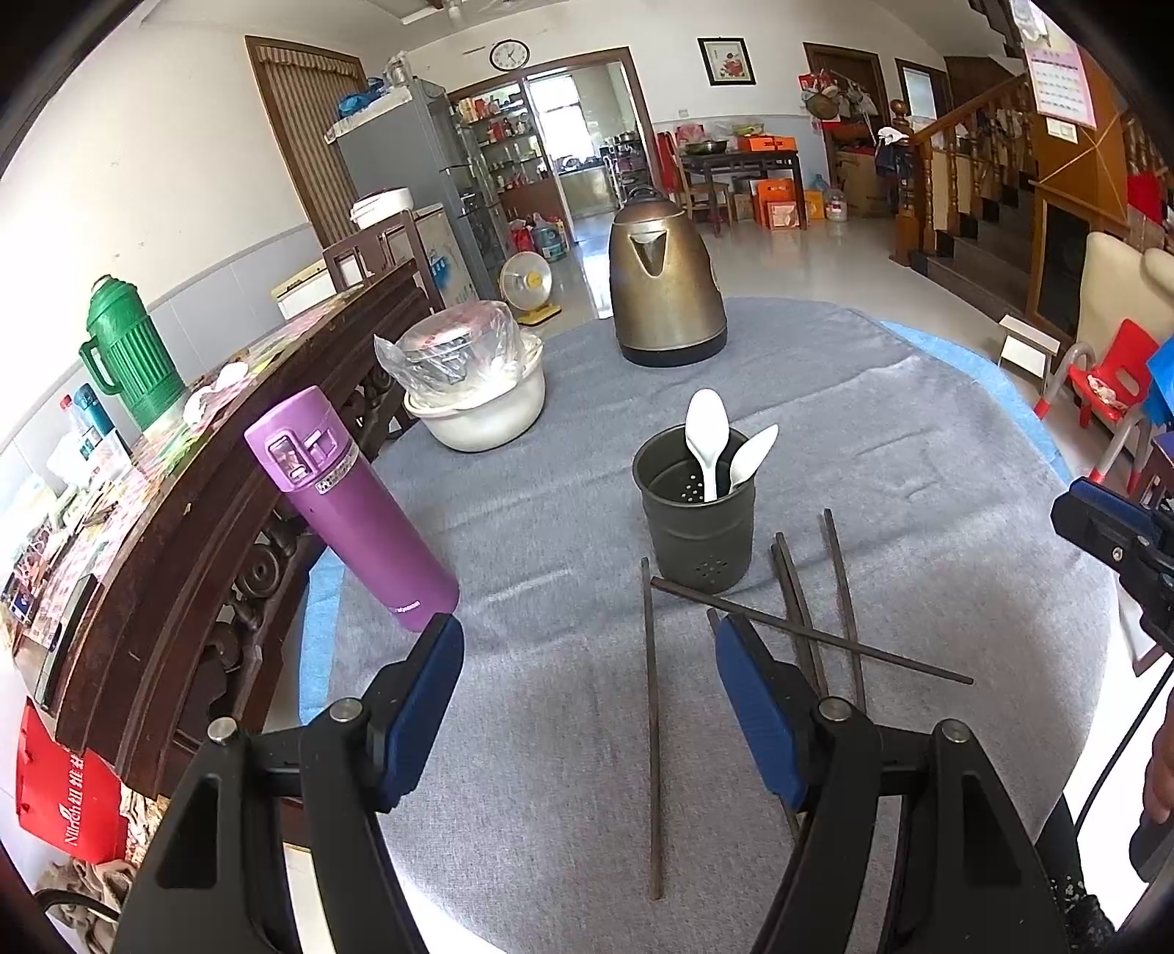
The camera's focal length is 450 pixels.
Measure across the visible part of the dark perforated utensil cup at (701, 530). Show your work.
Actual size ~ 10.3 cm
Edge pixels: (689, 452), (712, 593)
Size in the image = sqrt((712 - 689)**2 + (593 - 452)**2) = 143 px
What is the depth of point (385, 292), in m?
0.71
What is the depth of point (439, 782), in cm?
26.1
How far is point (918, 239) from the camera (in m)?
2.02
